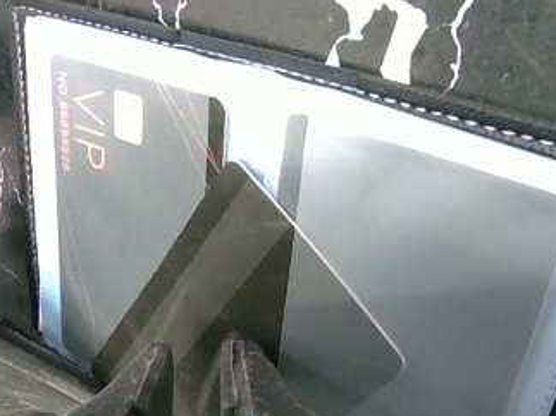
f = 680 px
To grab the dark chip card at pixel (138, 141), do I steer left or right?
Left
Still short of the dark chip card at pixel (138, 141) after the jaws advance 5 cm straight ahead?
Nope
